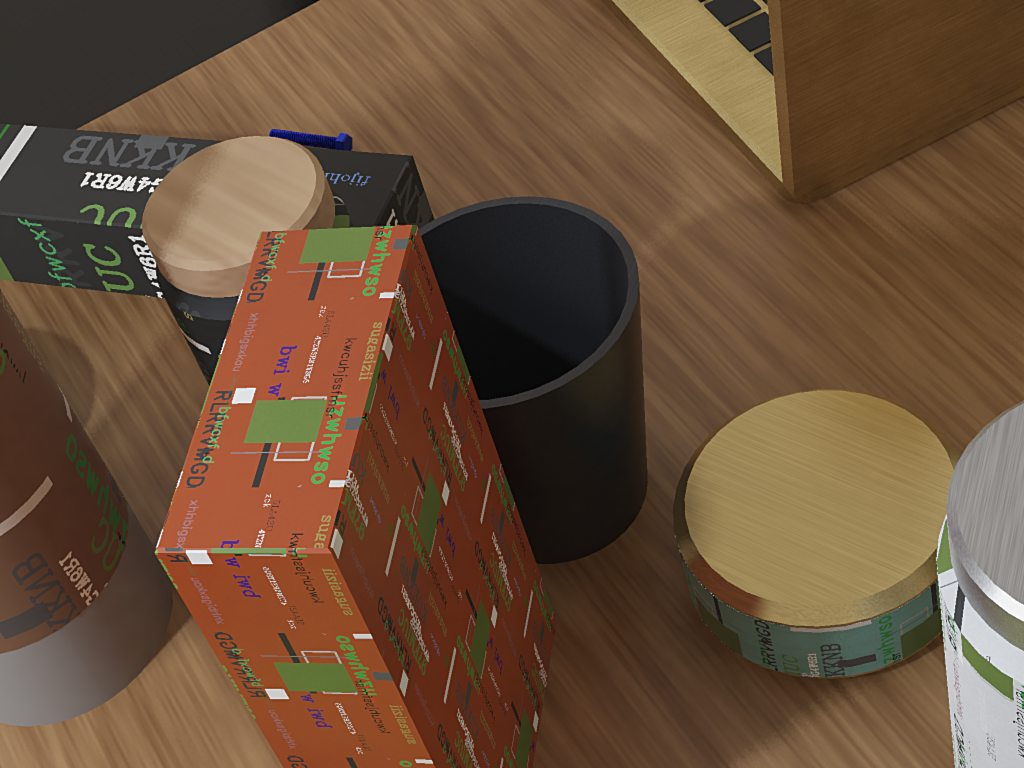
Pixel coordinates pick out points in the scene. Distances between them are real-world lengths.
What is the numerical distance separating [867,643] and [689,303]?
0.537 feet

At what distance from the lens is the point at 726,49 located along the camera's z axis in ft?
2.369

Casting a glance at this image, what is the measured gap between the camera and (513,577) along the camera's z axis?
0.536m

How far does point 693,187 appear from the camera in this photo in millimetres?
695

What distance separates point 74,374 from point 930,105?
319 mm

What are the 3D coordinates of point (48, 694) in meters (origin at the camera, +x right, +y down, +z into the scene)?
(-0.141, 0.095, 0.588)

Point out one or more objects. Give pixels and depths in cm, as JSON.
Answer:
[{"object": "cup", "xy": [534, 330], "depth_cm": 60.7}, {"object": "box", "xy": [359, 520], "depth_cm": 41.6}]

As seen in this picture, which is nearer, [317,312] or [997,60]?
[317,312]

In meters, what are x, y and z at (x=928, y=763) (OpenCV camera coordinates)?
(0.114, 0.104, 0.527)

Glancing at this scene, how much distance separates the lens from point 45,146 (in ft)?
2.391

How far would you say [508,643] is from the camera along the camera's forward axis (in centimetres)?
53.0

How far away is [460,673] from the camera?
0.485 m

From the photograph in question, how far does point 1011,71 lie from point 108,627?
1.178 feet

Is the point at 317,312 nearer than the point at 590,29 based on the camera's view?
Yes

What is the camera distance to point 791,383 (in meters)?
0.625

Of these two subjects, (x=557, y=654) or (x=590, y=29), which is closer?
(x=557, y=654)

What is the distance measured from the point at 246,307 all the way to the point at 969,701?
0.186 meters

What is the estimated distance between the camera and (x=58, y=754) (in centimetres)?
59.2
